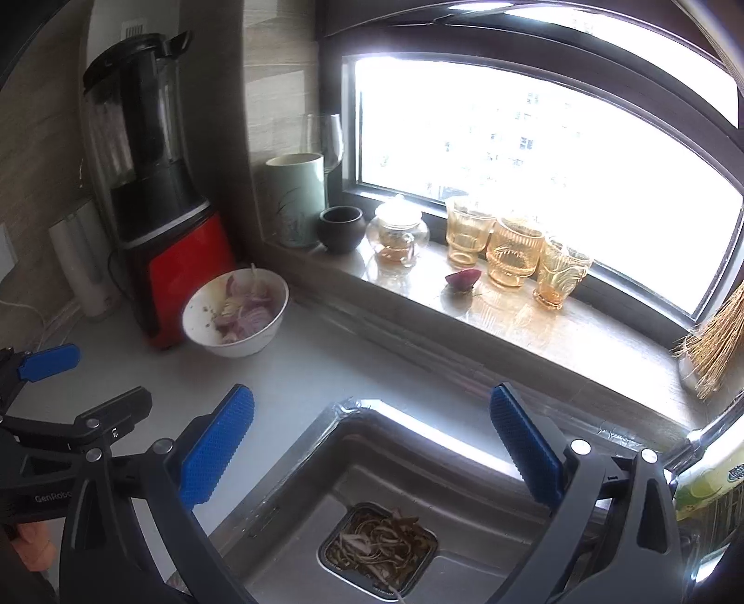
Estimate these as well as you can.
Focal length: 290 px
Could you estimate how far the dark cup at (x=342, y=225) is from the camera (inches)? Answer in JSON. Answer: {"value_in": 15.1}
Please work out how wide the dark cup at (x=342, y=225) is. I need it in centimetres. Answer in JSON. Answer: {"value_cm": 6.9}
